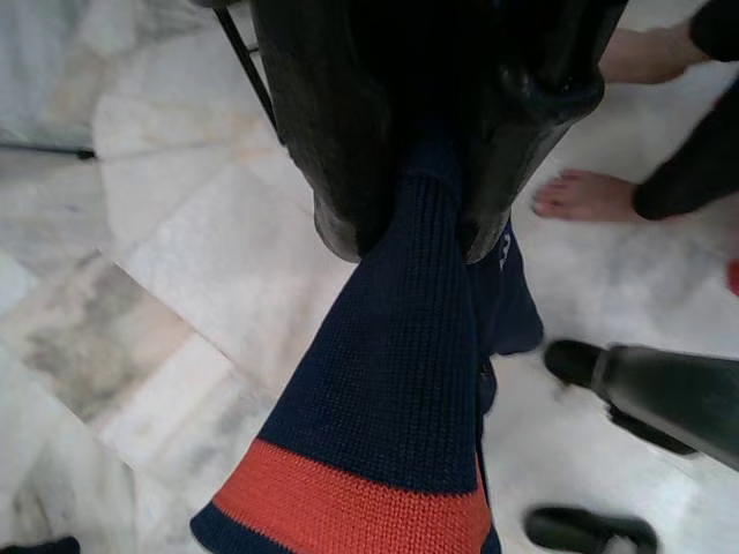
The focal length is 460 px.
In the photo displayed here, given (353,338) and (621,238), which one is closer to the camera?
(353,338)

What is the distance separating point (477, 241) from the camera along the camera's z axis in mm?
81

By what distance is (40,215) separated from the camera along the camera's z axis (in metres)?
0.967

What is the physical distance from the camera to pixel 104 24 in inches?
37.75

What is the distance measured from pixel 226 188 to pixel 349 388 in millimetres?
879

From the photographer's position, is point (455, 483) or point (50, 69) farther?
point (50, 69)

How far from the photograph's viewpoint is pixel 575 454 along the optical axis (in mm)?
733

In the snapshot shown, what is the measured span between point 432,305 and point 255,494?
0.038 metres

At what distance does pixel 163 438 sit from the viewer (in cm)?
86.1

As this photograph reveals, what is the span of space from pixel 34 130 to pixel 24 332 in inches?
17.05

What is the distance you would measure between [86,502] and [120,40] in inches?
36.69

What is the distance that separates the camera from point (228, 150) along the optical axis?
0.885 m

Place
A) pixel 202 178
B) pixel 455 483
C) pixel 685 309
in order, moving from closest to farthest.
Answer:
pixel 455 483 → pixel 685 309 → pixel 202 178

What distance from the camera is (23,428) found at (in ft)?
3.065

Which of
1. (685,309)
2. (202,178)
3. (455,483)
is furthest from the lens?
(202,178)

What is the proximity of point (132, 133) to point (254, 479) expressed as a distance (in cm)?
103.5

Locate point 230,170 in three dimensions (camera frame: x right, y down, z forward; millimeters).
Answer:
(-267, -221, 881)

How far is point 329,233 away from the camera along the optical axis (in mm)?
83

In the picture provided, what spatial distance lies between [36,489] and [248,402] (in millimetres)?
497

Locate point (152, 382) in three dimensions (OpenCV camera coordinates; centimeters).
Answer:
(-41.3, 18.4, 87.5)

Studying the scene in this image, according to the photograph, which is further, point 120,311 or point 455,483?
point 120,311

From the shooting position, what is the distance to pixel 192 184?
894 mm

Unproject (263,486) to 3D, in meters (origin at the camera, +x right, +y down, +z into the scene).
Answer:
(-0.016, 0.030, 0.068)
